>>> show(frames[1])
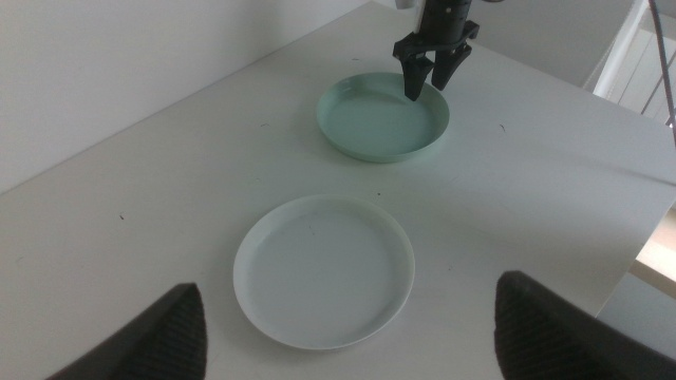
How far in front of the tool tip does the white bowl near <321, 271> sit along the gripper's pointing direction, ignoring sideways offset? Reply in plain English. The remaining forward travel before the fingers are even with the white bowl near <321, 271> is 34.7 centimetres.
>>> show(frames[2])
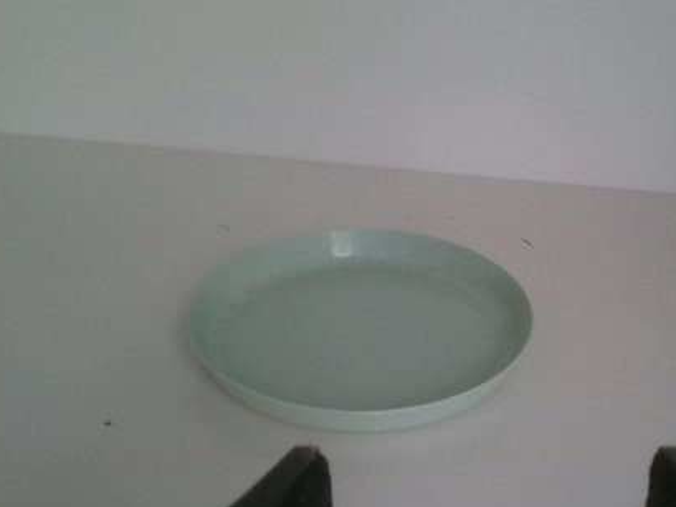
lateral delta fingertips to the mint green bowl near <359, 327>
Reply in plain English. Compared with the fingertips, the mint green bowl near <359, 327> sits off to the side by 5.9 centimetres to the left.
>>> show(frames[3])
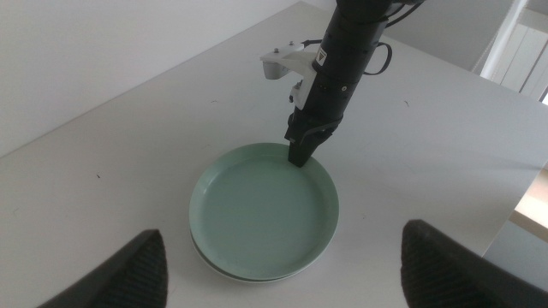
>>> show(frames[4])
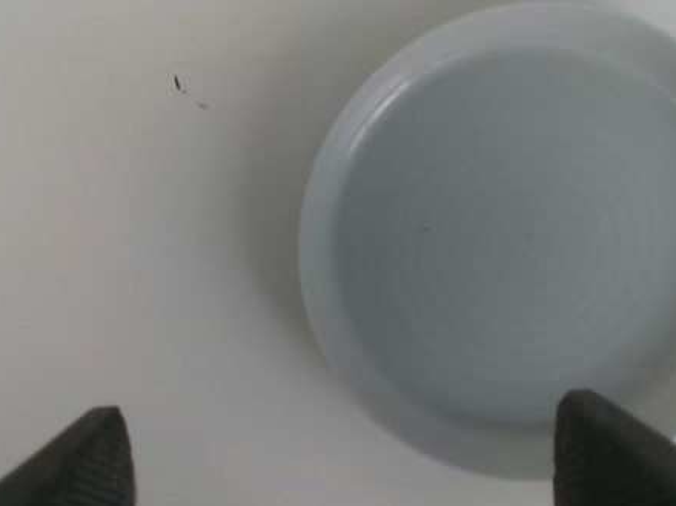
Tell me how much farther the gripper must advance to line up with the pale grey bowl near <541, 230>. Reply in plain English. Only counting the approach direction, the pale grey bowl near <541, 230> is forward of the fingertip plane by 15.8 centimetres.
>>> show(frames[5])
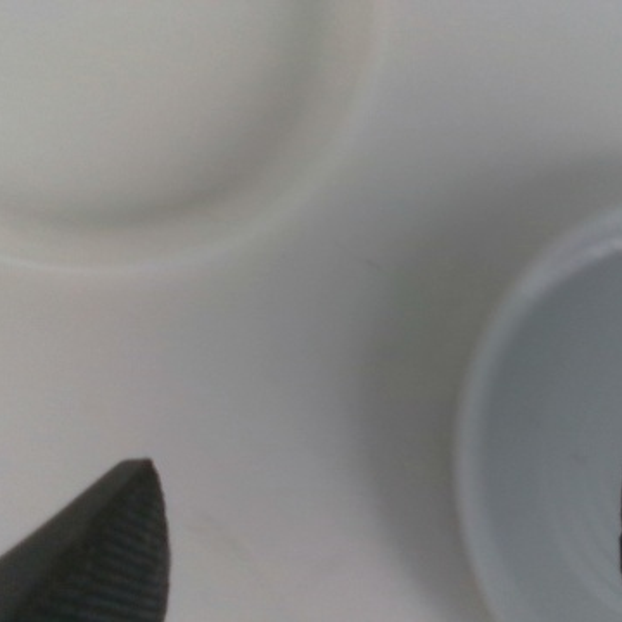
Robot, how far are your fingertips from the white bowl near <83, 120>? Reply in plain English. The distance separating the white bowl near <83, 120> from the fingertips is 17.7 centimetres.
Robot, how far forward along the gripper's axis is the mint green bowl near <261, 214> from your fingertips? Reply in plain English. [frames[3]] The remaining forward travel before the fingers are even with the mint green bowl near <261, 214> is 35.5 centimetres.
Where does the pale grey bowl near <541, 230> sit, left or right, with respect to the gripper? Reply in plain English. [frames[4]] To grasp the pale grey bowl near <541, 230>, the jaws have to slide right.
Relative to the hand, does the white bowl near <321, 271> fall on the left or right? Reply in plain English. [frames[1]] Measured against the claw, the white bowl near <321, 271> lies left.
